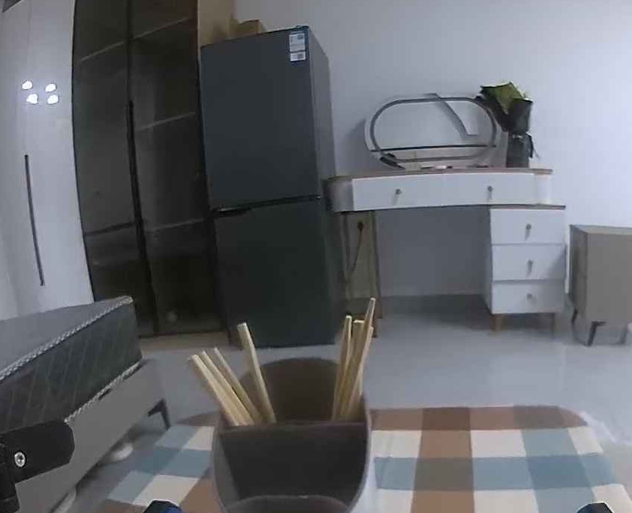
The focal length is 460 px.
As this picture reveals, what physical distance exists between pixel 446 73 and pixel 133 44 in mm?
1578

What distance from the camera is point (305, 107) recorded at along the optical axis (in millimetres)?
1858

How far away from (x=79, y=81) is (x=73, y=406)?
1.938 metres

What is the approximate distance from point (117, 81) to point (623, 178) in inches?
104.10

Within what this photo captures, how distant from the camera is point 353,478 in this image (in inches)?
11.26

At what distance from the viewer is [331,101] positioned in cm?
233.1

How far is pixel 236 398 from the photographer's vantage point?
0.317 metres

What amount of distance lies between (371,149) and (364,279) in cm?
67.1

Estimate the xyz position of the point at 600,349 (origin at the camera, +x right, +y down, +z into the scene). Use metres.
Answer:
(1.145, 0.326, 1.589)

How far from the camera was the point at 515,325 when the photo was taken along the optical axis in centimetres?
199.3

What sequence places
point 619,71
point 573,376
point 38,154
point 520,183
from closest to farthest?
point 573,376
point 520,183
point 619,71
point 38,154

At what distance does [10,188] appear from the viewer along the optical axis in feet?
7.749

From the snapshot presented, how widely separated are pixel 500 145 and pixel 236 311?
1503 millimetres

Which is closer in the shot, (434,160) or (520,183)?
(520,183)

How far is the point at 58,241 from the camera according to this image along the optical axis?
232.9 centimetres

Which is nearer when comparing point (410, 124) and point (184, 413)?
point (184, 413)

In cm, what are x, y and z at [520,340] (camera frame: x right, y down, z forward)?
(86.0, 33.0, 179.4)

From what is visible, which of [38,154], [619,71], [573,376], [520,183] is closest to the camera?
[573,376]

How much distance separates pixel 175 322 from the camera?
2.243m

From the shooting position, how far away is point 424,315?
229.6 centimetres

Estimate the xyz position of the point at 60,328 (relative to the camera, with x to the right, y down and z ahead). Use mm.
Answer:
(-667, 143, 1064)

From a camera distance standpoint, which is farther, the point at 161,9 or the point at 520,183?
the point at 161,9

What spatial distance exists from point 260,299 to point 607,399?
4.719 feet
